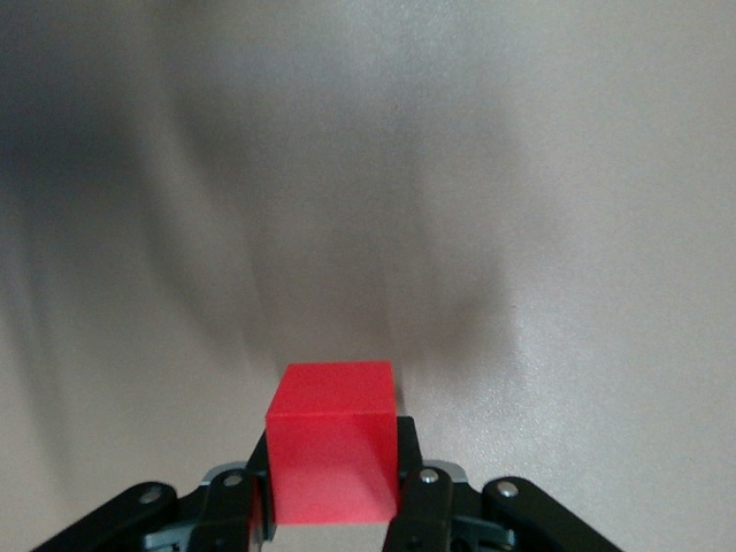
Question: Estimate depth: the point at (611,526). I need it in centimetres. Round it.
Answer: 17

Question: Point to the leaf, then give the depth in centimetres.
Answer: Not in this picture

Question: What depth would a depth sensor at the camera report for the red cube? I need it in centimetres. Round it.
Answer: 12

